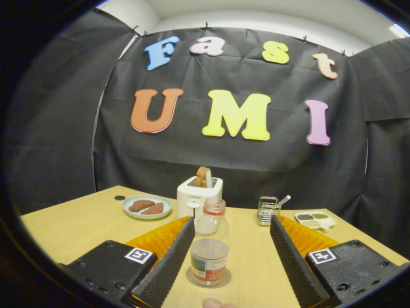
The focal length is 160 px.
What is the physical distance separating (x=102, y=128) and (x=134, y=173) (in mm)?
440

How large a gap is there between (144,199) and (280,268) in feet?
1.93

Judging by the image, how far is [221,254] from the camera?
0.550ft

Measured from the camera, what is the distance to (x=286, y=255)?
8.0 cm

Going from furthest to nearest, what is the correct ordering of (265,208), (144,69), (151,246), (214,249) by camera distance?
(144,69) → (265,208) → (214,249) → (151,246)

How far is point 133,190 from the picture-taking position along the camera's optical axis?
0.74 meters

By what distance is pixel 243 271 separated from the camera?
0.829ft

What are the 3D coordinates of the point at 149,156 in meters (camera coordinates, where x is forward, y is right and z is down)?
(0.843, -0.312, 0.016)

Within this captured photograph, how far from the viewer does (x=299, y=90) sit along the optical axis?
2.383 ft

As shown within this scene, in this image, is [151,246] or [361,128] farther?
[361,128]

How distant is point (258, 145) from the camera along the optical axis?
0.74 meters

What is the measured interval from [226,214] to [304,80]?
0.95m

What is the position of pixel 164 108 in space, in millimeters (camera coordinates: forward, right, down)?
(855, -244, -298)

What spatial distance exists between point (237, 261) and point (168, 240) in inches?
12.10

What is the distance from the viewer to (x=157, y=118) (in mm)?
856

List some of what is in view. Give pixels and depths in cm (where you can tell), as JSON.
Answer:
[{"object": "table", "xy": [74, 225]}, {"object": "rack", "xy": [268, 210], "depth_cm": 48.1}]

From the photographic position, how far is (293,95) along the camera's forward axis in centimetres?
73.1

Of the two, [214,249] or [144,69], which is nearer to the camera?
[214,249]
